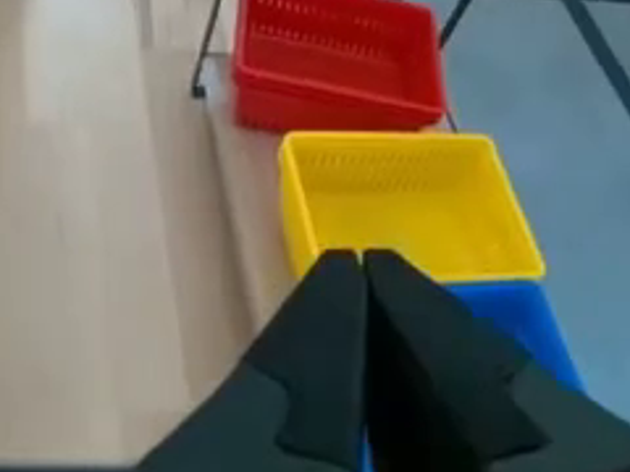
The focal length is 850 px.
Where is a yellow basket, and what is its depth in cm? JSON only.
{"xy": [381, 190], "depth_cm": 60.5}
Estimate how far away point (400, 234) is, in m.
0.597
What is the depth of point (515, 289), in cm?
52.1
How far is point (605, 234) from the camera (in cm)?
193.9
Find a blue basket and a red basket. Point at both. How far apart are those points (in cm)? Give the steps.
Blue basket: pixel (505, 302), depth ≈ 52.5 cm
Red basket: pixel (334, 43), depth ≈ 65.6 cm
Gap across the image ≈ 20.1 cm
Depth gap = 65.6 − 52.5 = 13.1 cm
Straight-line distance = √(gap across the image² + depth gap²) = √(20.1² + 13.1²) = 24.0 cm
